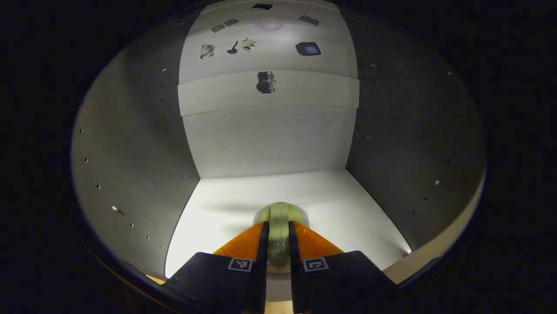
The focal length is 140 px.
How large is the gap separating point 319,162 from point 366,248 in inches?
9.05

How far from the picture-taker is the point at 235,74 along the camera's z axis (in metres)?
0.197

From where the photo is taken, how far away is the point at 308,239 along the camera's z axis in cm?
10.0

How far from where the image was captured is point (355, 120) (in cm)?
26.5

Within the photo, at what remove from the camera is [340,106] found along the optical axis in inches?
9.69

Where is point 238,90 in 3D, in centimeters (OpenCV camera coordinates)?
(-6.9, -13.9, 21.2)

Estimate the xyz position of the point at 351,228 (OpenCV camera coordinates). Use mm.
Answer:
(113, 120, 167)

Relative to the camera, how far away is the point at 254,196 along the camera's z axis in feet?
0.810

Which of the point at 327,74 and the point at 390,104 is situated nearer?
the point at 390,104

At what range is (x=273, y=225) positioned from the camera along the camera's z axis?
13.7cm

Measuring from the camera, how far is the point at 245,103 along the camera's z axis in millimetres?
227

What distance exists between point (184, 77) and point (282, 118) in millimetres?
222

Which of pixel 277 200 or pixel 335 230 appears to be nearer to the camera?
pixel 335 230

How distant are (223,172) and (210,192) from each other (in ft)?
0.194

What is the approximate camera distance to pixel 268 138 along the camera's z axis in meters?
0.267

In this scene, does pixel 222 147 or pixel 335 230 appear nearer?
pixel 335 230

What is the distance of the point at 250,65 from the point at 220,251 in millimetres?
294
